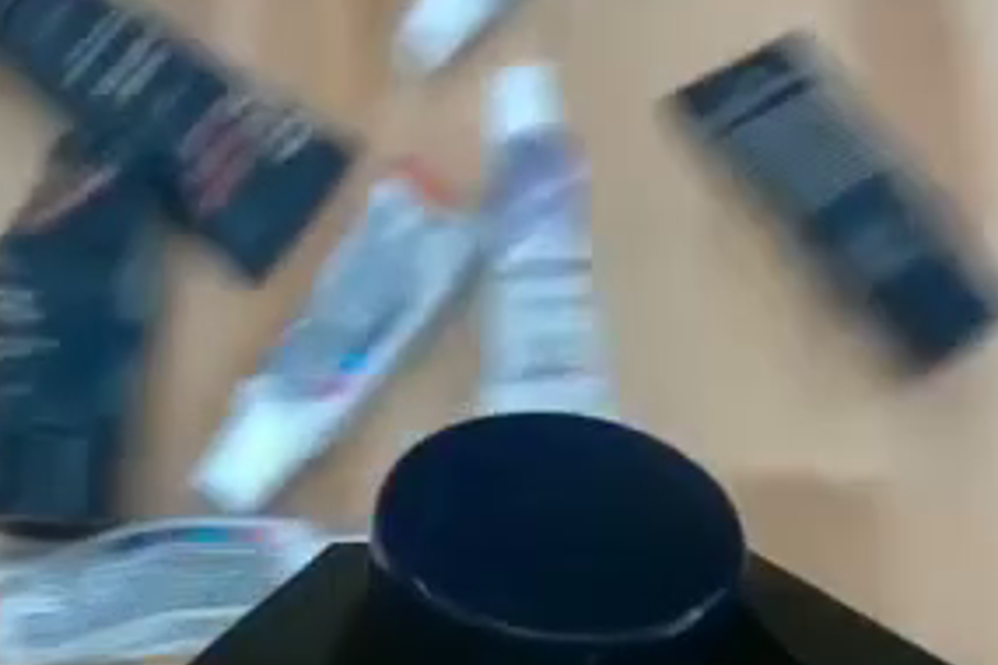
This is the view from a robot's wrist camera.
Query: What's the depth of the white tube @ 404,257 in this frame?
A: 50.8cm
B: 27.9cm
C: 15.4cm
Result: B: 27.9cm
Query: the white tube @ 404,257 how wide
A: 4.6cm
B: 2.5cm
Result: B: 2.5cm
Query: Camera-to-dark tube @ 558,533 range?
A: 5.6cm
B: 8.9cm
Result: B: 8.9cm
